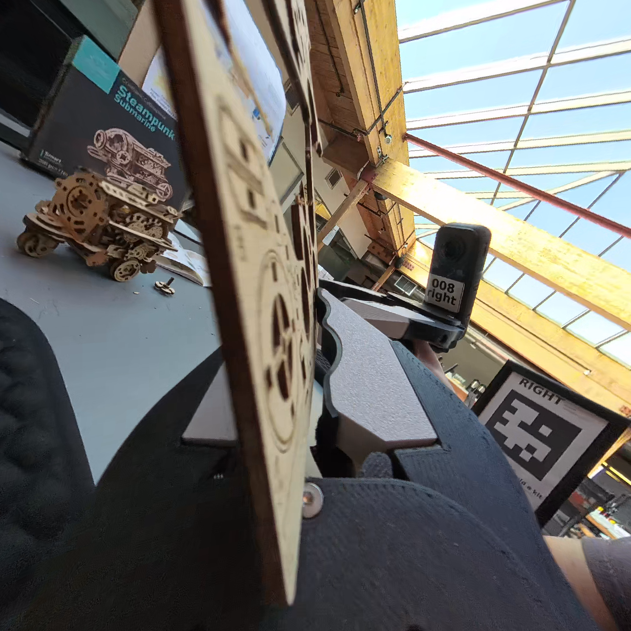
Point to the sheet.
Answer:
(259, 273)

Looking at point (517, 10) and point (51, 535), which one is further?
point (517, 10)

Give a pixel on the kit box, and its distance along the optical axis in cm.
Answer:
(102,129), 36.9 cm

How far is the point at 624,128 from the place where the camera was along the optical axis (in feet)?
14.273

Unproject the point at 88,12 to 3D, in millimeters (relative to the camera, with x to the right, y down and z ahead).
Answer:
(-2249, -2998, 2623)

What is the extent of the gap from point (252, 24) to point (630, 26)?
216.86 inches

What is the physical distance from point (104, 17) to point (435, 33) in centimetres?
391.2

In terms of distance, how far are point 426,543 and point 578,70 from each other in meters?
6.234

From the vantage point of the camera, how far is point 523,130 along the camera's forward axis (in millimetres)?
4693

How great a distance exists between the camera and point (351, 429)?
68 millimetres

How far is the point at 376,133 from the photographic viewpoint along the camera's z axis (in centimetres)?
446.1

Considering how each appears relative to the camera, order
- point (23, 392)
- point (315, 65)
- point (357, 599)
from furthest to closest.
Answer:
point (315, 65) → point (23, 392) → point (357, 599)

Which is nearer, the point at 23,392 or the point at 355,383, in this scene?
the point at 355,383

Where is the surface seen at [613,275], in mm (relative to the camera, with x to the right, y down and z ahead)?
(3941, -523, 3498)

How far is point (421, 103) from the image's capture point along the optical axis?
466.4 cm

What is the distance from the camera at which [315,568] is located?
42 millimetres

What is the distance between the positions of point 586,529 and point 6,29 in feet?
14.351

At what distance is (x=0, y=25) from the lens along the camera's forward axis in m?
0.742

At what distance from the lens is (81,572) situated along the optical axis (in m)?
0.045
